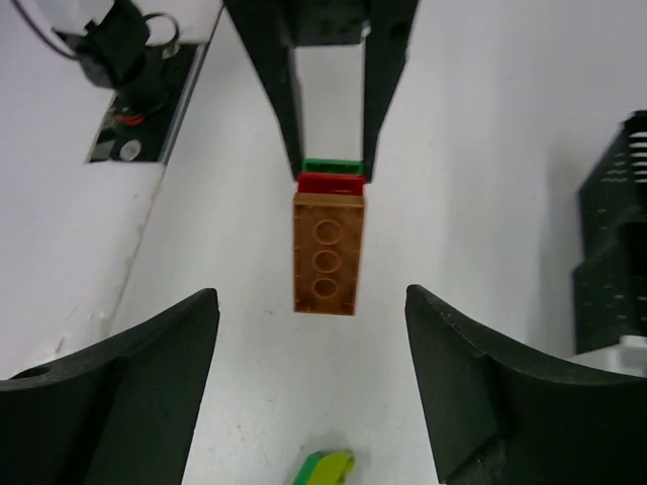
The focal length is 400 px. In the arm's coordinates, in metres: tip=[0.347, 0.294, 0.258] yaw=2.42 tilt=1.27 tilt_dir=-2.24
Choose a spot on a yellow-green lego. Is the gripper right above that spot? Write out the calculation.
Yellow-green lego: at (325, 469)
Where the gripper would land: (368, 362)
Error right in the picture ~ -0.037 m
Error up in the picture ~ -0.084 m
Picture right, in the arm's axes = (cos(yaw), sin(yaw)) = (cos(2.42), sin(2.42)) = (-0.751, 0.661)
Picture up, in the arm's axes = (-sin(yaw), cos(yaw)) = (-0.661, -0.751)
Move = error right * picture right + error up * picture up = -0.037 * (-0.751, 0.661) + (-0.084) * (-0.661, -0.751) = (0.083, 0.039) m
New position = tip + move = (0.347, 0.294) + (0.083, 0.039) = (0.430, 0.333) m
Distance to move = sqrt(0.083**2 + 0.039**2) = 0.092 m
Lined up (within 0.02 m)? 0.092 >= 0.02, so no
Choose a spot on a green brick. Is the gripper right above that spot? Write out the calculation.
Green brick: at (349, 167)
Where the gripper would land: (368, 362)
Error right in the picture ~ 0.012 m (measured parallel to the ground, though from here the point appears left of the landing spot)
Error up in the picture ~ 0.079 m
Picture right, in the arm's axes = (cos(yaw), sin(yaw)) = (cos(2.42), sin(2.42)) = (-0.751, 0.661)
Picture up, in the arm's axes = (-sin(yaw), cos(yaw)) = (-0.661, -0.751)
Move = error right * picture right + error up * picture up = 0.012 * (-0.751, 0.661) + 0.079 * (-0.661, -0.751) = (-0.061, -0.051) m
New position = tip + move = (0.347, 0.294) + (-0.061, -0.051) = (0.286, 0.243) m
Distance to move = sqrt((-0.061)**2 + (-0.051)**2) = 0.080 m
Lined up (within 0.02 m)? 0.080 >= 0.02, so no
